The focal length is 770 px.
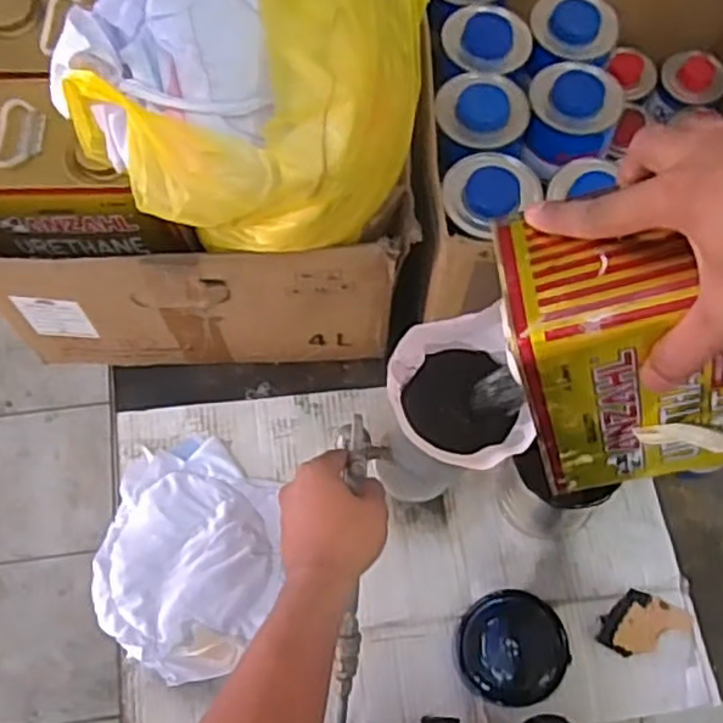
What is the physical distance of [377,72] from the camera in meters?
0.579

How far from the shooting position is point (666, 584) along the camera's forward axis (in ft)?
2.354

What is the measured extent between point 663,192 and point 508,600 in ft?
1.479

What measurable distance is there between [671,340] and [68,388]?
4.450 ft

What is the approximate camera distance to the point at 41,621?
1.333 m

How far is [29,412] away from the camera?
1.499m

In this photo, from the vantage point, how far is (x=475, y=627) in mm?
690

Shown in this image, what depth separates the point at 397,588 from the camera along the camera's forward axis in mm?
707

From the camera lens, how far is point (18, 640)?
1.320 meters

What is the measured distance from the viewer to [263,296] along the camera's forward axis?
2.250ft

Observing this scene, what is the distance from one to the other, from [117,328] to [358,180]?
30.2 cm

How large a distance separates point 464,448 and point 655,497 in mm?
299

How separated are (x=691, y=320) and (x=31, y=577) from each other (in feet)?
4.369

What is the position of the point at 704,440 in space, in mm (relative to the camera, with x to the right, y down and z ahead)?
(187, 45, 419)

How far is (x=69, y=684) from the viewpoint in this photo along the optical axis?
1254mm

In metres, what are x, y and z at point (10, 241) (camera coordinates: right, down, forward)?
(-0.298, -0.097, 0.665)

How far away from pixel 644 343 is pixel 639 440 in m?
0.076

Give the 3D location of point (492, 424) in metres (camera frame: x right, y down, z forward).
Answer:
(0.095, 0.049, 0.559)
